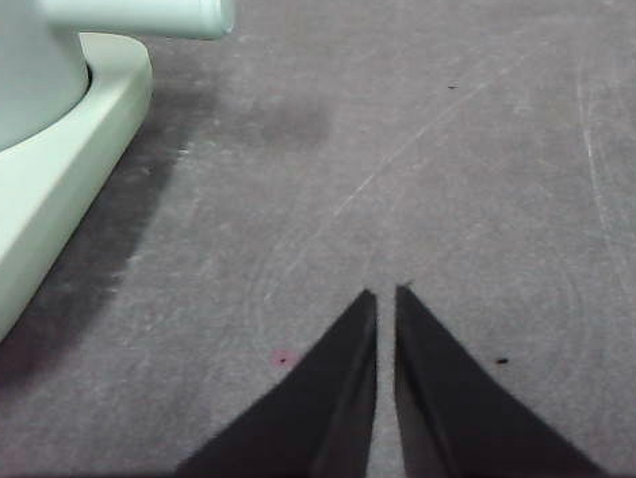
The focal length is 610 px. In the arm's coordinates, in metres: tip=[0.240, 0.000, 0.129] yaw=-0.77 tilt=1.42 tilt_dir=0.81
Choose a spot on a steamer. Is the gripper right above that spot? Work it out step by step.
Steamer: at (0, 44)
Going straight down, the gripper lands: below the picture
Gap right in the picture ~ -0.162 m
Gap up in the picture ~ 0.159 m
Picture right, in the arm's axes = (cos(yaw), sin(yaw)) = (cos(-0.77), sin(-0.77)) = (0.718, -0.696)
Picture up, in the arm's axes = (-sin(yaw), cos(yaw)) = (0.696, 0.718)
Move = gap right * picture right + gap up * picture up = -0.162 * (0.718, -0.696) + 0.159 * (0.696, 0.718) = (-0.006, 0.227) m
New position = tip + move = (0.240, 0.000) + (-0.006, 0.227) = (0.234, 0.227) m
Length of the move = sqrt((-0.006)**2 + 0.227**2) = 0.227 m
Lined up (within 0.02 m)? 0.227 >= 0.02, so no
